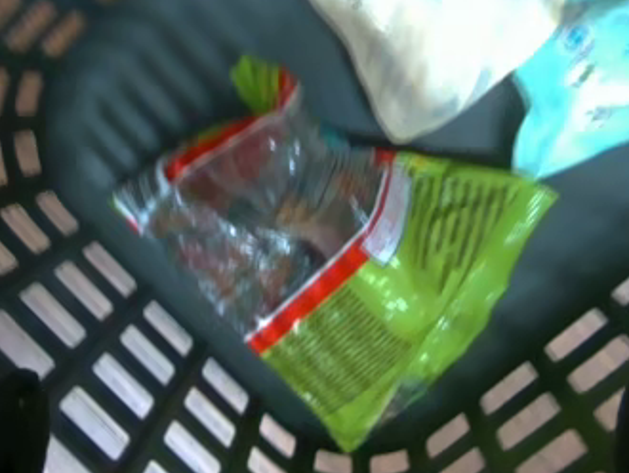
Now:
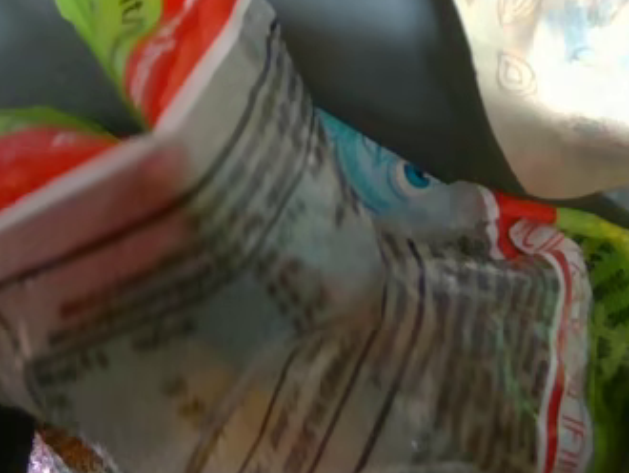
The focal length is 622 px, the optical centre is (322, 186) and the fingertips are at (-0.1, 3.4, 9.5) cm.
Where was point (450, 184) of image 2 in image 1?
[362, 147]
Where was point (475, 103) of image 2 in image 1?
[373, 111]
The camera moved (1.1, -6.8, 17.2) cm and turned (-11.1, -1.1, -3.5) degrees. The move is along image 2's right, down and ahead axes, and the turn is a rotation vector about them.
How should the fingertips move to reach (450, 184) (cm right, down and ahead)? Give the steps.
In image 1: (362, 147)
Lens distortion: small
Without the rotation = (362, 147) rotated by (11.1, 1.1, 3.5) degrees = (382, 26)
Disparity in y = 26 - 184 = -158 px
Pixels from centre = 26 - 186 = -160 px
Depth = (focal length × move down - pixels from centre × move ahead) / disparity = (622 × (-6.8) - (-160) × 17.2) / (-158) = (-4229.6 - (-2752)) / (-158) = -1477.6 / (-158) = 9.4 cm
Right of the camera = (x - centre x) × depth / focal length = (450 - 322) × 9.4 / 622 = 1.9 cm
Down from the camera = (y - centre y) × depth / focal length = (184 - 186) × 9.4 / 622 = 0.0 cm
From the fingertips = (right, down, depth) - fingertips = (1.9, 0.0, 9.4) - (-0.1, 3.4, 9.5) = (2.0, -3.4, -0.1) cm
Between the fingers? no
